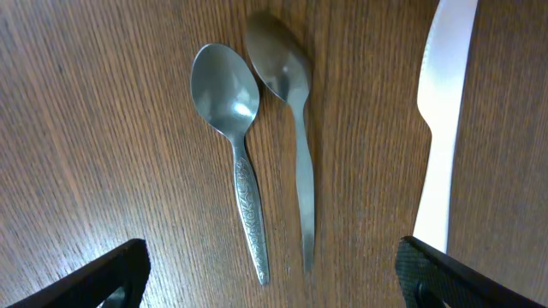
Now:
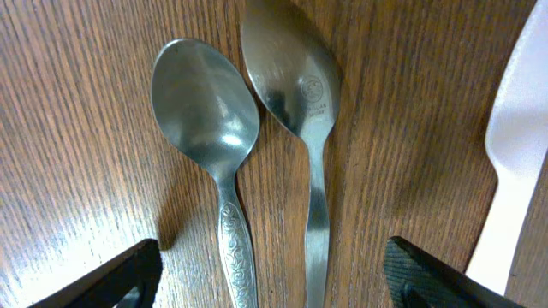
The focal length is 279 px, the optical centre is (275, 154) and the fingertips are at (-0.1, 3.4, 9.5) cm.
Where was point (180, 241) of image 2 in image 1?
[206, 190]
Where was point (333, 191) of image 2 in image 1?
[314, 146]
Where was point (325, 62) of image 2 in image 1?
[300, 55]
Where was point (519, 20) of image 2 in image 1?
[428, 21]
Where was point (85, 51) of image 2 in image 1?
[142, 57]
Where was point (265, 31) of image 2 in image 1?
[260, 38]
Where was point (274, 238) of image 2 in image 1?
[274, 185]
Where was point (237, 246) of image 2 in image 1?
[248, 192]
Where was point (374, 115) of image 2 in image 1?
[338, 90]
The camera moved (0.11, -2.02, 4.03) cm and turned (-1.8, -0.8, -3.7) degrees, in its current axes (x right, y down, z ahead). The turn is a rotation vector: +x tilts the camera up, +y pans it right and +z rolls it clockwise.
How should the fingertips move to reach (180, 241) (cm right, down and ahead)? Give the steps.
Same point in image 1: (206, 190)
Lens distortion: small
Corrected for the turn = (206, 190) rotated by (1.8, 0.8, 3.7) degrees = (208, 177)
Shift in y = 177 - 241 = -64 px
Pixels from centre = 177 - 154 = 23 px
Depth = (focal length · move down - pixels from centre · move ahead) / shift = (279 · (-2.02) - 23 · 4.03) / (-64) = (-563.58 - 92.69) / (-64) = -656.27 / (-64) = 10.3 cm
Right of the camera = (x - centre x) · depth / focal length = (180 - 275) · 10.3 / 279 = -3.5 cm
Down from the camera = (y - centre y) · depth / focal length = (241 - 154) · 10.3 / 279 = 3.2 cm
From the fingertips = (right, down, depth) - fingertips = (-3.5, 3.2, 10.3) - (-0.1, 3.4, 9.5) = (-3.4, -0.2, 0.8) cm
Between the fingers? maybe
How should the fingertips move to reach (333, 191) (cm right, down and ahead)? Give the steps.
Same point in image 1: (314, 146)
Lens distortion: small
Corrected for the turn = (314, 146) rotated by (1.8, 0.8, 3.7) degrees = (319, 140)
Shift in y = 140 - 191 = -51 px
Pixels from centre = 140 - 154 = -14 px
Depth = (focal length · move down - pixels from centre · move ahead) / shift = (279 · (-2.02) - (-14) · 4.03) / (-51) = (-563.58 - (-56.42)) / (-51) = -507.16 / (-51) = 9.9 cm
Right of the camera = (x - centre x) · depth / focal length = (333 - 275) · 9.9 / 279 = 2.1 cm
Down from the camera = (y - centre y) · depth / focal length = (191 - 154) · 9.9 / 279 = 1.3 cm
From the fingertips = (right, down, depth) - fingertips = (2.1, 1.3, 9.9) - (-0.1, 3.4, 9.5) = (2.2, -2.1, 0.4) cm
Between the fingers? maybe
